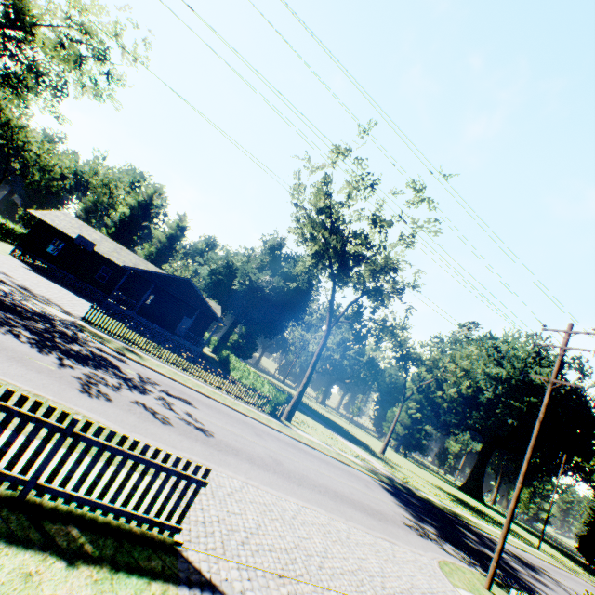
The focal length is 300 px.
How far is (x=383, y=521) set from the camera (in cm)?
1295

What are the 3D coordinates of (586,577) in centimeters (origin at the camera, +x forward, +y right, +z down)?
(3519, 3414, 3315)

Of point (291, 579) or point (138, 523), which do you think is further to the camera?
point (291, 579)

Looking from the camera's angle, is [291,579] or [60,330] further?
[60,330]

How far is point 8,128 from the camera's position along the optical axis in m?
55.8

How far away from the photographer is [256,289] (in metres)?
43.5

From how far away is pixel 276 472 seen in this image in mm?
11359

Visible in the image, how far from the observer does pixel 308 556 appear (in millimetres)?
7008

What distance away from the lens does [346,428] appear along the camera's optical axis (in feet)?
182

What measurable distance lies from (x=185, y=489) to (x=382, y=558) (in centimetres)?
752

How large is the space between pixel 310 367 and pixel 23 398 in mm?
22780

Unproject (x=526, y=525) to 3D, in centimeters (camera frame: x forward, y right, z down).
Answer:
(7731, 5955, 5931)

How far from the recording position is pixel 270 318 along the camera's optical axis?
46.9 metres

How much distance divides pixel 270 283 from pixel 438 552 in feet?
121

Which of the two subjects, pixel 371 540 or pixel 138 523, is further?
pixel 371 540

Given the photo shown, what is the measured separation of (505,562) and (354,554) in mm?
18063

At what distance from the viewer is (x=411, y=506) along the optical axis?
19.5 m

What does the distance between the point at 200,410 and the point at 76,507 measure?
31.0 ft

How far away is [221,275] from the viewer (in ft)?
158

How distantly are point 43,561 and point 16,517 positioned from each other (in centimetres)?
81

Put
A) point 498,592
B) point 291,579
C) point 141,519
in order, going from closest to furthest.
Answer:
1. point 141,519
2. point 291,579
3. point 498,592

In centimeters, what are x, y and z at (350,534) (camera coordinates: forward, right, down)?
(956, 172, 761)

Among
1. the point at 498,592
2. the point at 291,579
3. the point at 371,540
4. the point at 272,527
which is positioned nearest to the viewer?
the point at 291,579
